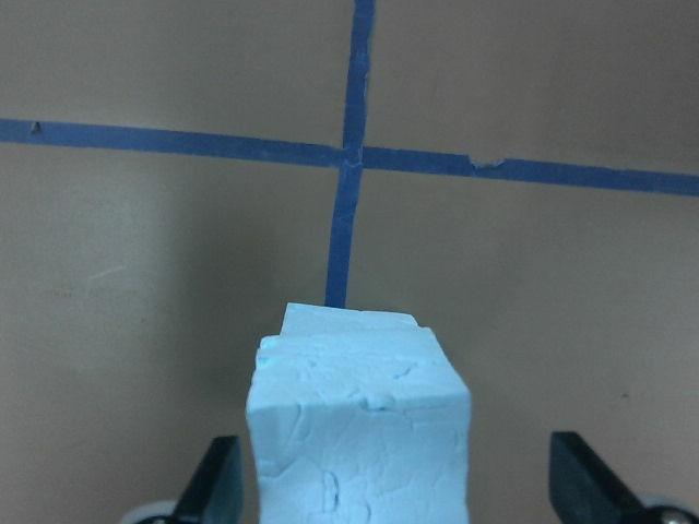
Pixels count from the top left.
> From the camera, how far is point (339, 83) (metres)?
Depth: 0.233 metres.
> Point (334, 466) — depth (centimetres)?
It's roughly 14.9 centimetres from the lens.
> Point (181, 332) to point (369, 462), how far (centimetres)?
Straight line: 13.5 centimetres.
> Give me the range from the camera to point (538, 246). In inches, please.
9.9 inches.
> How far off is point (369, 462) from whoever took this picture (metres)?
0.150 metres from the camera.
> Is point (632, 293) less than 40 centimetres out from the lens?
Yes
